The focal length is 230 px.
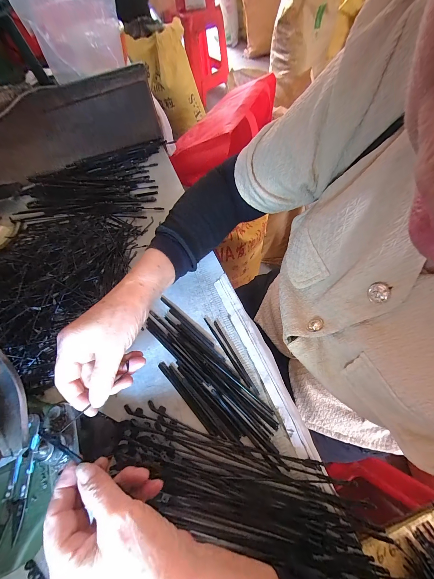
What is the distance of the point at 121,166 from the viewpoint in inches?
17.76

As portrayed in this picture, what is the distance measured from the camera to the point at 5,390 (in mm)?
177

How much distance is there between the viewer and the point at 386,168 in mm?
176

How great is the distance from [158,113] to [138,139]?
14.0cm

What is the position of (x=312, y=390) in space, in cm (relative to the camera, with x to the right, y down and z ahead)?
(13.6, 14.5, 32.5)

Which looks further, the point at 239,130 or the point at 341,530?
the point at 239,130

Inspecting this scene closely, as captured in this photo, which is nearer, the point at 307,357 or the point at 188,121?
the point at 307,357

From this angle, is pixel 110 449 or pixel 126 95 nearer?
pixel 110 449

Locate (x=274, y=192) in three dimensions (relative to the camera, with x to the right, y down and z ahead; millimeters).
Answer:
(69, -115, 286)

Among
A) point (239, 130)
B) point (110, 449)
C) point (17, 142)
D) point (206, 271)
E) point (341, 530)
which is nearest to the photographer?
point (341, 530)

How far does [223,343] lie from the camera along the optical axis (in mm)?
281

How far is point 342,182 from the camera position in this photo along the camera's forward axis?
0.221m

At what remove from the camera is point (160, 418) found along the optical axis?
0.799 feet

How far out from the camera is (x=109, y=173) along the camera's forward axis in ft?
1.437

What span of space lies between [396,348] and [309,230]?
0.134 meters

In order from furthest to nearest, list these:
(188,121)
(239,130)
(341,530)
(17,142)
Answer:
1. (188,121)
2. (239,130)
3. (17,142)
4. (341,530)

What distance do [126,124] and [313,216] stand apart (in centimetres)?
41.7

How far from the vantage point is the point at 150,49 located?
3.542ft

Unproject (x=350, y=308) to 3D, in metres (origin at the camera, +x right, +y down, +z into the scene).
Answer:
(0.124, 0.019, 0.217)

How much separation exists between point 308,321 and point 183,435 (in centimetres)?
18.3

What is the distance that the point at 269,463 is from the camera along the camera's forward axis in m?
0.215

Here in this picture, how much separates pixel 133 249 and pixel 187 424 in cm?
25.8

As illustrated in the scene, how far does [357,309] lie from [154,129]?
0.504m
